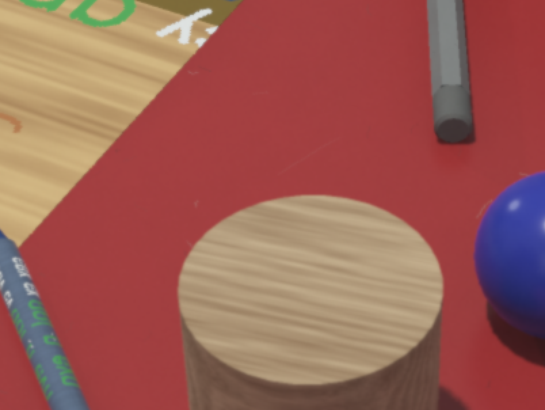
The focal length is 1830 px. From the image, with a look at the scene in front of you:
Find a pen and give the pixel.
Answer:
(50,364)

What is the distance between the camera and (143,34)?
22.30 inches

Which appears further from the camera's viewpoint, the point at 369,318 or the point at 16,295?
the point at 16,295

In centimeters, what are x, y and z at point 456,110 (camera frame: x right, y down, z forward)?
(5.2, -2.7, 51.9)

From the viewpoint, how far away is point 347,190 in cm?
51.2

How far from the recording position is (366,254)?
405 millimetres

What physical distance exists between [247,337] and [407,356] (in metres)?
0.034

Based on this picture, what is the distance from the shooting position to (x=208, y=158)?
52.4cm

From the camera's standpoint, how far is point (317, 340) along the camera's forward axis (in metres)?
0.386

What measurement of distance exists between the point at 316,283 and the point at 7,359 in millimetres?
107

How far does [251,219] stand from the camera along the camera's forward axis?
41.4 centimetres

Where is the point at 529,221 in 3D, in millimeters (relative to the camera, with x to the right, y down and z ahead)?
(62, 4, 443)

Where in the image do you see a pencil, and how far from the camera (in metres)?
(445, 6), 0.556 metres

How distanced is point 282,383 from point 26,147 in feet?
0.577

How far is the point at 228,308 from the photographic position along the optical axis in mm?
394

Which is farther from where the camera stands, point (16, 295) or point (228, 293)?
point (16, 295)

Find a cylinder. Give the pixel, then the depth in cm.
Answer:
[312,375], 37.9 cm

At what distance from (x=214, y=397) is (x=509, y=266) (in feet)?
0.296

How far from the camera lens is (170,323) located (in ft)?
1.563
